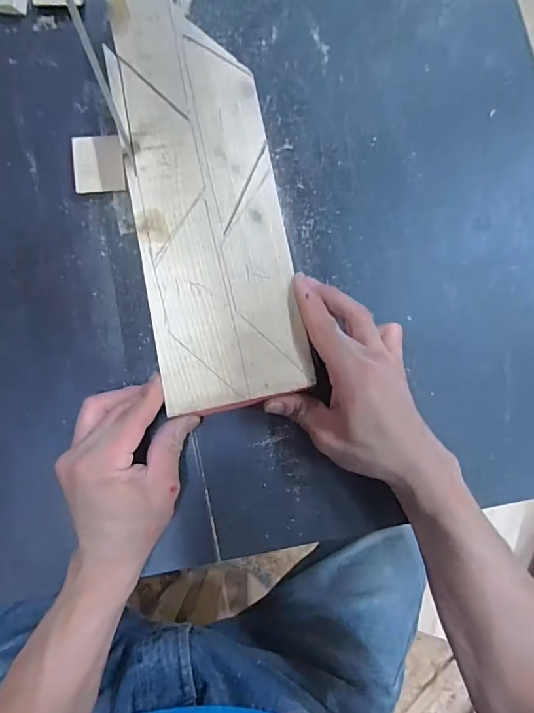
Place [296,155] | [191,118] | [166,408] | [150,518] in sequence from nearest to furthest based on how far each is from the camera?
[150,518] → [166,408] → [191,118] → [296,155]

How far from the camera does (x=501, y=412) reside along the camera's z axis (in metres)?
0.363

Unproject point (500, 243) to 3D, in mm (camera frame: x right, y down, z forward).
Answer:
(190, -90, 390)

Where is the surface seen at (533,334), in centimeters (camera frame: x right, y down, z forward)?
(20.9, -1.5, 37.0)

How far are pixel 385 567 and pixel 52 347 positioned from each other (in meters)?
0.419

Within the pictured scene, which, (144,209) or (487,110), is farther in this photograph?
(487,110)

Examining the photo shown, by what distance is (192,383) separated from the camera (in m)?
0.316

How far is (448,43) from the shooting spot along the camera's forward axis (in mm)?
422

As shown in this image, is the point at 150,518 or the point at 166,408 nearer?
the point at 150,518

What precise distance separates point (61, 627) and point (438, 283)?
15.01 inches

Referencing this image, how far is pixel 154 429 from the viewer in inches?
12.06

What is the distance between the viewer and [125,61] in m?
0.362

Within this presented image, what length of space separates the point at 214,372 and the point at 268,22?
0.322 metres

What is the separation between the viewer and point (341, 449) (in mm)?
308

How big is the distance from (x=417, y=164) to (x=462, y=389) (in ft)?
0.639

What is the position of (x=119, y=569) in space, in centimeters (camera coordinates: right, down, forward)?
(-9.8, 14.2, 27.1)

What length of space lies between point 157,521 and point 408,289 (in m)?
0.269

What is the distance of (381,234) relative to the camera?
390 mm

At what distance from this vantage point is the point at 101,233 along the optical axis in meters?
0.378

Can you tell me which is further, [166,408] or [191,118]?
[191,118]

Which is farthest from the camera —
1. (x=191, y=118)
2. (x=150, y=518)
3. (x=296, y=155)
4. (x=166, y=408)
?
(x=296, y=155)

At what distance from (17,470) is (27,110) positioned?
0.312 meters

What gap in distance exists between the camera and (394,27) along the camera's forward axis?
0.424 m
